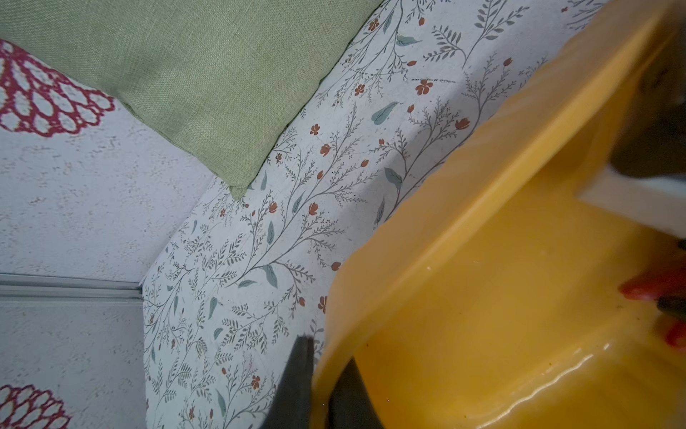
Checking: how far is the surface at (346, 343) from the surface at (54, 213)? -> That's roughly 23.0 inches.
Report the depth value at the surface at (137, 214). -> Its depth is about 18.7 inches.
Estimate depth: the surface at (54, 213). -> The depth is 16.1 inches.
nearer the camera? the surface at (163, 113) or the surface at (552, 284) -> Looks like the surface at (552, 284).
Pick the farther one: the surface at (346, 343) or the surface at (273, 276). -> The surface at (273, 276) lies farther out.
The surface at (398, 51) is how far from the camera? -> 11.2 inches.
